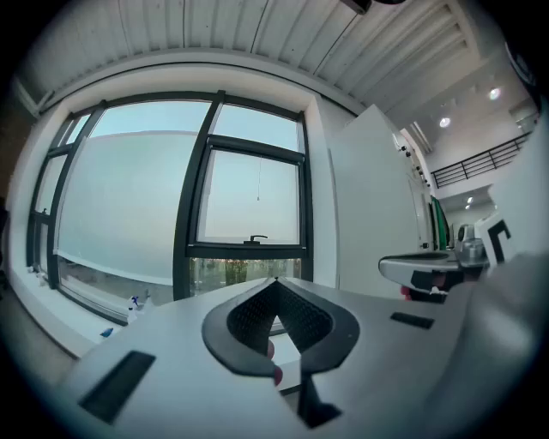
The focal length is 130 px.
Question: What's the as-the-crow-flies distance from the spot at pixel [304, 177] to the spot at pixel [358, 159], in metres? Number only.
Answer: 0.522

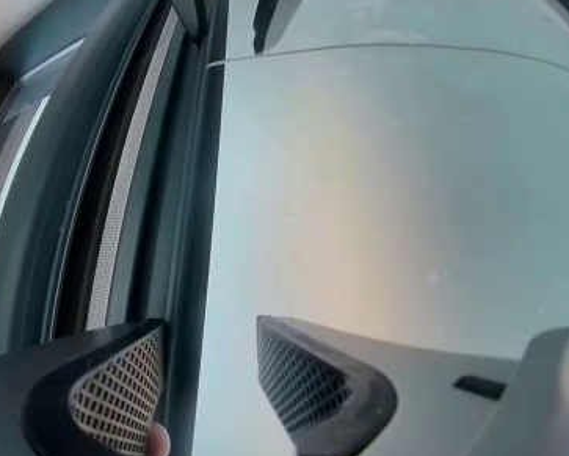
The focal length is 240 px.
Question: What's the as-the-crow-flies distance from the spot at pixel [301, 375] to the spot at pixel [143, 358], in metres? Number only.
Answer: 0.065

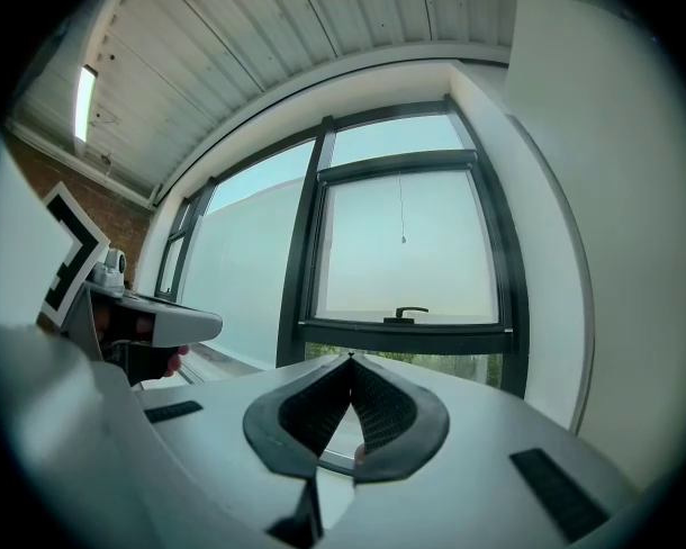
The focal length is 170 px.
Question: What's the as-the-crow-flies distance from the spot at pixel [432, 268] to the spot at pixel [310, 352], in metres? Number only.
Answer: 0.673

